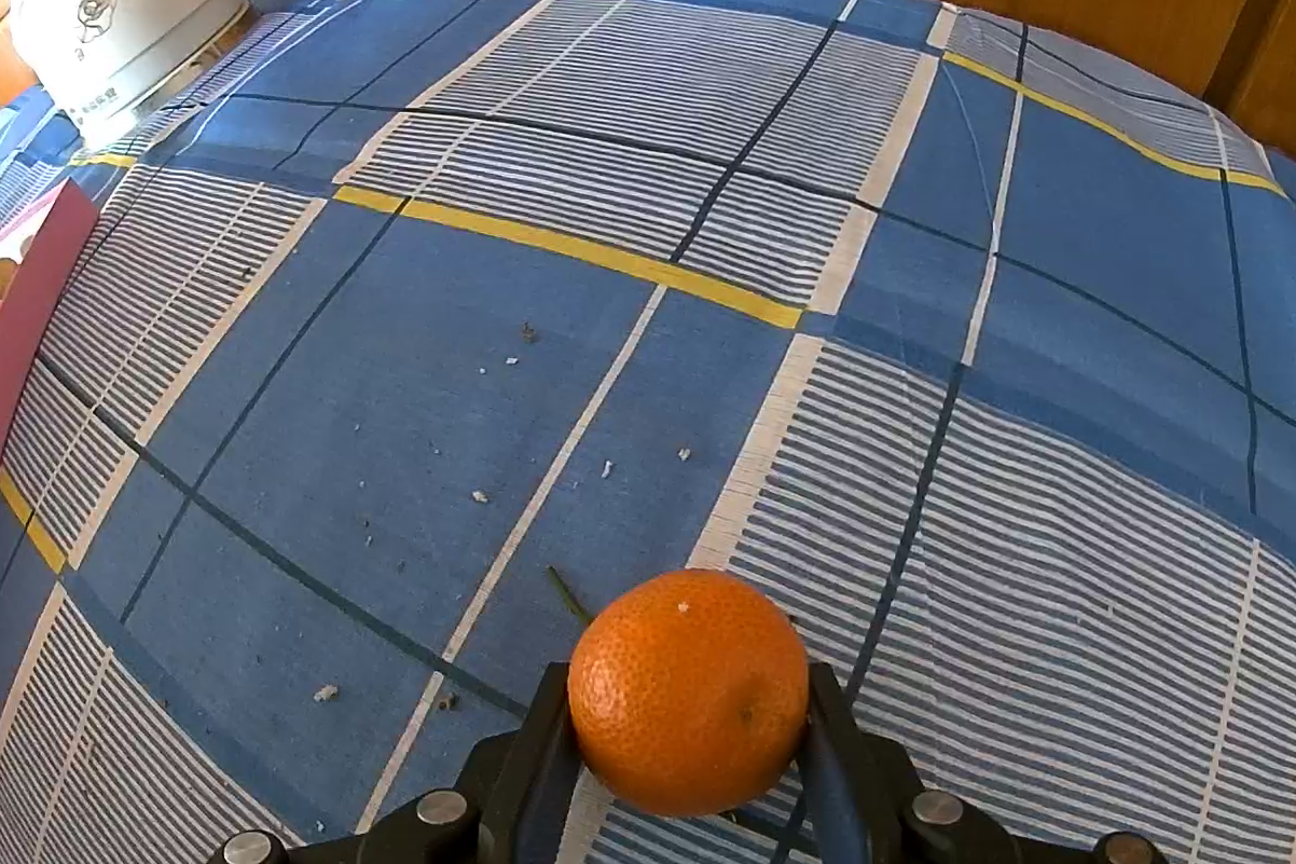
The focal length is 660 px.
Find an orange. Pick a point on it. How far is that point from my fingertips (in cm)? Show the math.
Where the fingertips would meet: pixel (692, 687), depth ≈ 12.9 cm
Orange: pixel (691, 673), depth ≈ 9.6 cm
Ahead = object depth − fingertip depth = 9.6 − 12.9 = -3.3 cm
Right of the fingertips ≈ 0.0 cm
Down from the fingertips ≈ -1.1 cm
Distance = √(ahead² + right² + down²) = √((-3.3)² + 0.0² + (-1.1)²) = 3.5 cm
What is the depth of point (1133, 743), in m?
0.114
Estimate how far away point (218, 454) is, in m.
0.152
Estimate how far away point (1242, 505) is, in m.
0.132
